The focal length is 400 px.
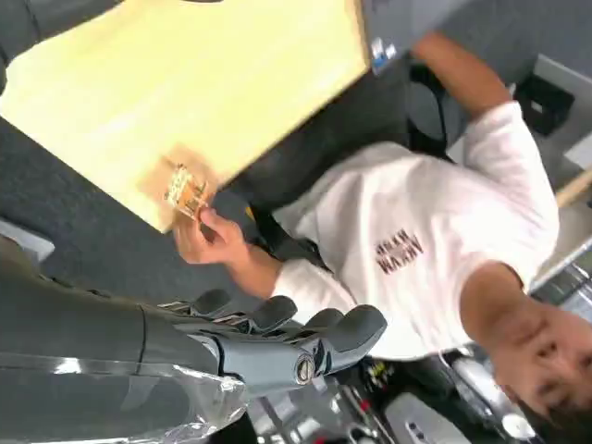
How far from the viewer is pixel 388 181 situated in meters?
0.899

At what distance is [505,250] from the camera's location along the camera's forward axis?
790 mm

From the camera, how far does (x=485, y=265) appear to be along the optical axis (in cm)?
77.4

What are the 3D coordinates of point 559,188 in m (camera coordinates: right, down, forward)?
(1.446, -0.186, 2.327)

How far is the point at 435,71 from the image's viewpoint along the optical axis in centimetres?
88.4

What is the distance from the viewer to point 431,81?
926 mm

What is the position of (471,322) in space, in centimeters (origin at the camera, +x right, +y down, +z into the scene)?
(31.0, 17.9, 73.7)

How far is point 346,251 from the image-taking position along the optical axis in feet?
2.906

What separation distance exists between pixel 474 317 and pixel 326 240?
0.353 m

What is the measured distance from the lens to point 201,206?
583 mm

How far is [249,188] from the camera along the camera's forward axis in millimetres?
908

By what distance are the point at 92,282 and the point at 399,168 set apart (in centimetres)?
157.8

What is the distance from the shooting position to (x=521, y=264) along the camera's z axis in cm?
79.2

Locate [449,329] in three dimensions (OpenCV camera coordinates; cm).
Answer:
(28.8, 20.4, 78.1)
